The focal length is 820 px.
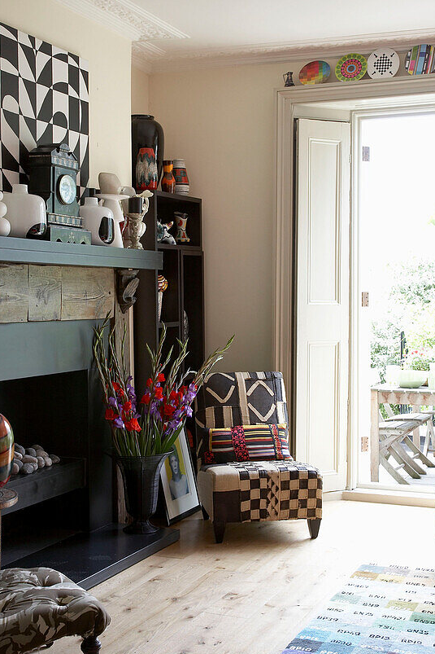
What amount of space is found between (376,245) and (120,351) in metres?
2.61

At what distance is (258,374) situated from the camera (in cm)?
479

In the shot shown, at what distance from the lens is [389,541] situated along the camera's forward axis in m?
4.28

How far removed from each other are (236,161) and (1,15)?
2.03 metres

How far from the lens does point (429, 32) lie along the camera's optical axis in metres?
4.66

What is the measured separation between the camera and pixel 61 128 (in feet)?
13.0

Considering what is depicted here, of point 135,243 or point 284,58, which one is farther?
point 284,58

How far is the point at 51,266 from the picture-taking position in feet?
12.4

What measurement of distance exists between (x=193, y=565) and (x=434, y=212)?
11.9ft

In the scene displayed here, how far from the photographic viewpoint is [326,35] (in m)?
4.74

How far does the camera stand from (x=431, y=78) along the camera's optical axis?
15.8 ft

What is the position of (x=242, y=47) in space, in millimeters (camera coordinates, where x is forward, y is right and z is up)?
(4988, 155, 1715)

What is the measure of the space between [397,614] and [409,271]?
3.74 metres

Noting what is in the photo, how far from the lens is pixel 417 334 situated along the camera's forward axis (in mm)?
6532

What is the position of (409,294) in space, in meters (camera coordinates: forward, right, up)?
(6.55, 1.54, 0.26)

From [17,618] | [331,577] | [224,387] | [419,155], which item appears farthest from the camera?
[419,155]

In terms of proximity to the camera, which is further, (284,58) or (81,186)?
(284,58)

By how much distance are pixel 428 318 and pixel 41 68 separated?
3855mm

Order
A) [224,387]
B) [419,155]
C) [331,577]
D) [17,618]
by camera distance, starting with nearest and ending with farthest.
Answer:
1. [17,618]
2. [331,577]
3. [224,387]
4. [419,155]

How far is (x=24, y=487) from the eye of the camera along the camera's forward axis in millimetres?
3597

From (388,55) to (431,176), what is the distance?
4.51ft

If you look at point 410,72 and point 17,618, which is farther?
point 410,72

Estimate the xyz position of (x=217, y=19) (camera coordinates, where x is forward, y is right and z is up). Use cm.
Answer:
(448, 0, 170)
